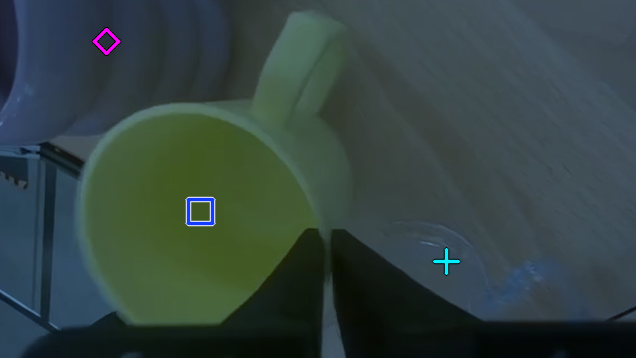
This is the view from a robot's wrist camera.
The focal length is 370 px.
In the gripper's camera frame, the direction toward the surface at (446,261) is down.
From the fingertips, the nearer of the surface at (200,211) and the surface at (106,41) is the surface at (200,211).
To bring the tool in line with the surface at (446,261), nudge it right.
